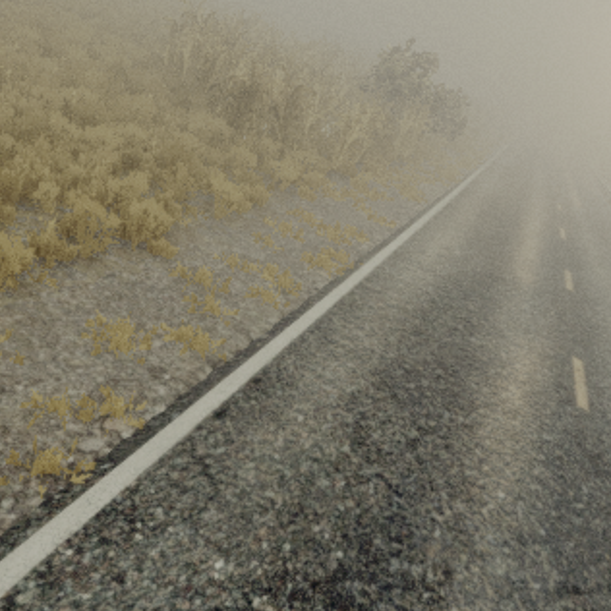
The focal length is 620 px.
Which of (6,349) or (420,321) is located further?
(420,321)

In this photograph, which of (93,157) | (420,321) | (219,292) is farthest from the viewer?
(93,157)

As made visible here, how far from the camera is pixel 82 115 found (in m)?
10.6

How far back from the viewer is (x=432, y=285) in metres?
10.0

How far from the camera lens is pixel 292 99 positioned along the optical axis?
14.3 metres

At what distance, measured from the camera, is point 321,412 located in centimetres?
586

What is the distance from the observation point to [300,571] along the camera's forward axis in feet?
13.8

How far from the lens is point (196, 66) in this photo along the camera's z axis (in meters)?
15.5

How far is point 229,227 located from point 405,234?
4.17 metres

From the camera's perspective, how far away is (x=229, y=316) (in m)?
7.20

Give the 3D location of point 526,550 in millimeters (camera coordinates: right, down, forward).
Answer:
(1874, 2043, 5104)

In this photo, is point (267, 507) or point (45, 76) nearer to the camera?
point (267, 507)

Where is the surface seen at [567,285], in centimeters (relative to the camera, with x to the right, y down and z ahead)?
(599, -47, 1339)

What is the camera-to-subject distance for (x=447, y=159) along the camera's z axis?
2448 centimetres

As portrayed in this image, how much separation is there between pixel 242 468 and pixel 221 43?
13396 mm

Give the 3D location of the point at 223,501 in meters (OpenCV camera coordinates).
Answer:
(-0.54, 1.36, 4.55)

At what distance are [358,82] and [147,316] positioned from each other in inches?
788

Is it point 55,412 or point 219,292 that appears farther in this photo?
point 219,292

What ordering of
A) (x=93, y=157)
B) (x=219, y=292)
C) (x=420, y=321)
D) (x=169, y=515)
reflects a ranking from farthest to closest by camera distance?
(x=93, y=157) → (x=420, y=321) → (x=219, y=292) → (x=169, y=515)

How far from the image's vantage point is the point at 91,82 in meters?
12.3

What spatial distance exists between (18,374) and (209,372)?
1587 millimetres

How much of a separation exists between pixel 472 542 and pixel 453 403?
81.1 inches
